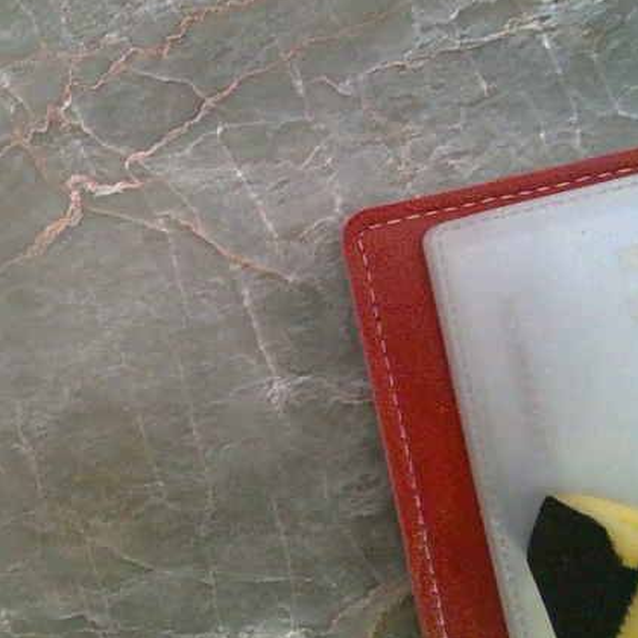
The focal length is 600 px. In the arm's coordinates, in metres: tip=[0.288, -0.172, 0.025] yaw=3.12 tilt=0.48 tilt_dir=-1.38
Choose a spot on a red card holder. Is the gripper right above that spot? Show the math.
Red card holder: at (451, 573)
Going straight down, the gripper lands at: (252, 496)
Error right in the image ≈ 0.034 m
Error up in the image ≈ -0.010 m
Image right, in the arm's axes = (cos(yaw), sin(yaw)) = (cos(3.12), sin(3.12)) = (-1.000, 0.022)
Image up, in the arm's axes = (-sin(yaw), cos(yaw)) = (-0.022, -1.000)
Move = error right × image right + error up × image up = 0.034 × (-1.000, 0.022) + (-0.010) × (-0.022, -1.000) = (-0.034, 0.011) m
Target = tip + move = (0.288, -0.172) + (-0.034, 0.011) = (0.254, -0.161) m
Length of the move = √((-0.034)² + 0.011²) = 0.036 m
Lined up (within 0.02 m)? 0.036 ≥ 0.02, so no
